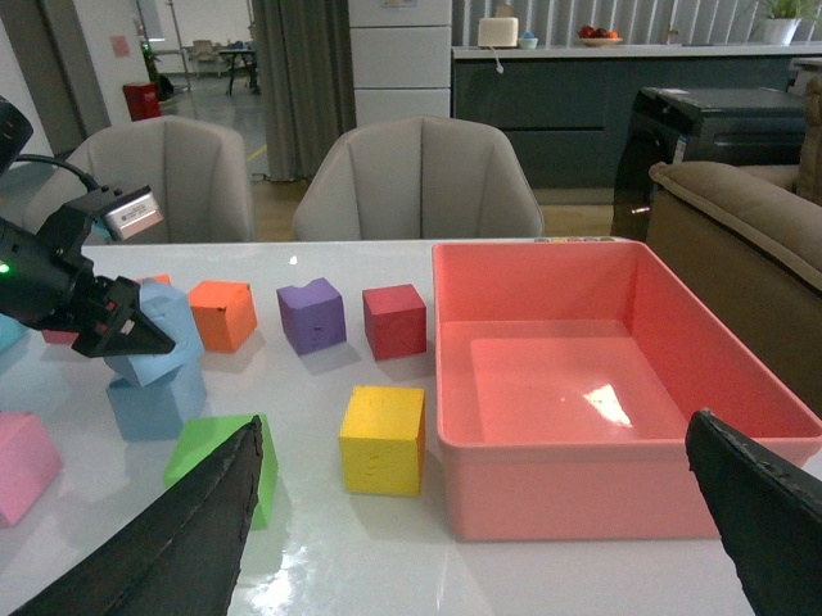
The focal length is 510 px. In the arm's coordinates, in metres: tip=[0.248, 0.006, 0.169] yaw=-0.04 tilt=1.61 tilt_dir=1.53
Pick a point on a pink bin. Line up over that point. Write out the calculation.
Pink bin: pixel (565, 488)
Going straight down, the gripper lands: below the image
Gap right in the image ≈ 0.086 m
Gap up in the image ≈ 0.165 m
Image right, in the arm's axes = (cos(yaw), sin(yaw)) = (cos(-0.04), sin(-0.04)) = (0.999, -0.040)
Image up, in the arm's axes = (-sin(yaw), cos(yaw)) = (0.040, 0.999)
Move = gap right × image right + gap up × image up = 0.086 × (0.999, -0.040) + 0.165 × (0.040, 0.999) = (0.093, 0.161) m
Goal = tip + move = (0.248, 0.006) + (0.093, 0.161) = (0.341, 0.167) m
Length of the move = √(0.093² + 0.161²) = 0.186 m
Already lined up (within 0.02 m)? 0.186 ≥ 0.02, so no
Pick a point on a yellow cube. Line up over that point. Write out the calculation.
Yellow cube: pixel (383, 440)
Going straight down, the gripper lands: below the image
Gap right in the image ≈ -0.036 m
Gap up in the image ≈ 0.213 m
Image right, in the arm's axes = (cos(yaw), sin(yaw)) = (cos(-0.04), sin(-0.04)) = (0.999, -0.040)
Image up, in the arm's axes = (-sin(yaw), cos(yaw)) = (0.040, 0.999)
Move = gap right × image right + gap up × image up = -0.036 × (0.999, -0.040) + 0.213 × (0.040, 0.999) = (-0.027, 0.214) m
Goal = tip + move = (0.248, 0.006) + (-0.027, 0.214) = (0.221, 0.220) m
Length of the move = √((-0.027)² + 0.214²) = 0.216 m
Already lined up (within 0.02 m)? 0.216 ≥ 0.02, so no
